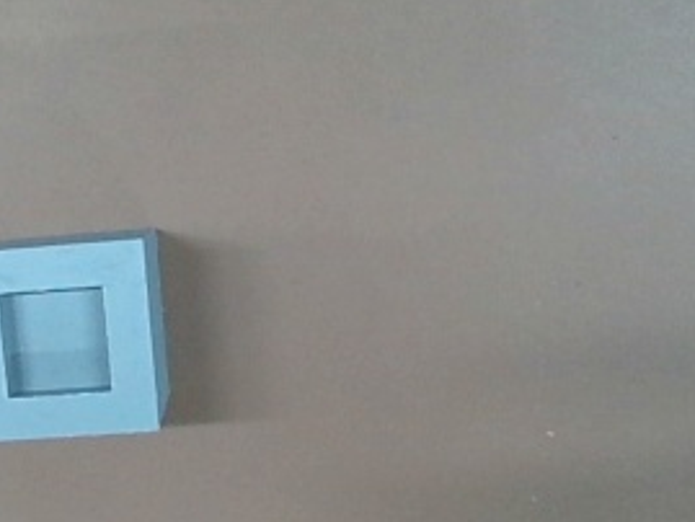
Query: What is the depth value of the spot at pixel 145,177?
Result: 523 mm.
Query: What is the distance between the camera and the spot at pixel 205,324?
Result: 534 mm.
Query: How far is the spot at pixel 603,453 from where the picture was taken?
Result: 566 mm.
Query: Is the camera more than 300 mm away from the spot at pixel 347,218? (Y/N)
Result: Y.
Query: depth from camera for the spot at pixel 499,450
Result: 559 mm.
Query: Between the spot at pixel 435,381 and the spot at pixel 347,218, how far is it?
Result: 100 mm.
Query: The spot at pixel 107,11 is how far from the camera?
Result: 514 mm.
